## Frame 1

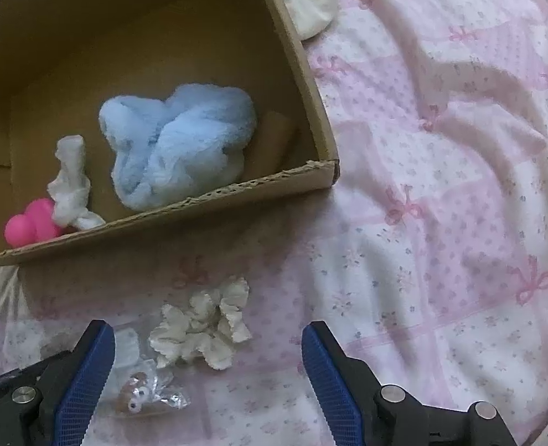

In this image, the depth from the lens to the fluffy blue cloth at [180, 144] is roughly 156mm.
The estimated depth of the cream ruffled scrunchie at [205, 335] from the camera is 160mm.
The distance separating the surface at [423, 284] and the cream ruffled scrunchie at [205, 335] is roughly 113mm.
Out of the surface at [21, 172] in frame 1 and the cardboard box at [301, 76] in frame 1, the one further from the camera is the surface at [21, 172] in frame 1.
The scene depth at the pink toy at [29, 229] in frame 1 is 212mm.
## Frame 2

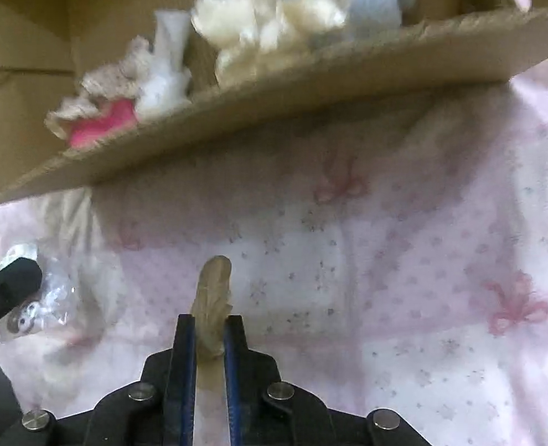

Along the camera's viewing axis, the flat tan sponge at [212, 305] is 118mm out.
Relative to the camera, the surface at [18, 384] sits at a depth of 233mm.
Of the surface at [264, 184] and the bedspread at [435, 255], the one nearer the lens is the bedspread at [435, 255].
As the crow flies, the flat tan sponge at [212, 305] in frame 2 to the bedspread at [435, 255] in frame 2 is 85mm.
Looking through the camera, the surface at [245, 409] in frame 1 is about 158mm away.
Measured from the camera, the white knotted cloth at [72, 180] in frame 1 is 211mm away.
